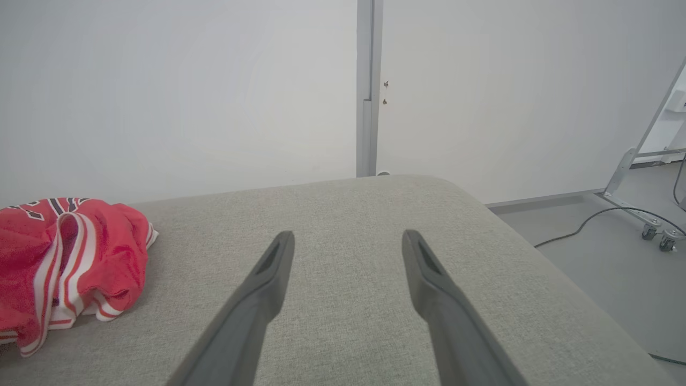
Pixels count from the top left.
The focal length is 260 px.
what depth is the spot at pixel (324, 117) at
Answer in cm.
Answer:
59.4
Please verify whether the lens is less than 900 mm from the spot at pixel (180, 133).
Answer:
yes
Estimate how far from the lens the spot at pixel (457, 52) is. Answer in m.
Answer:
0.629
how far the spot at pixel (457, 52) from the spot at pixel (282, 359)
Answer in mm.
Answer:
705
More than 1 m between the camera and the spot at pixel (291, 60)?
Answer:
no
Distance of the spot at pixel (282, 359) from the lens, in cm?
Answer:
19.7
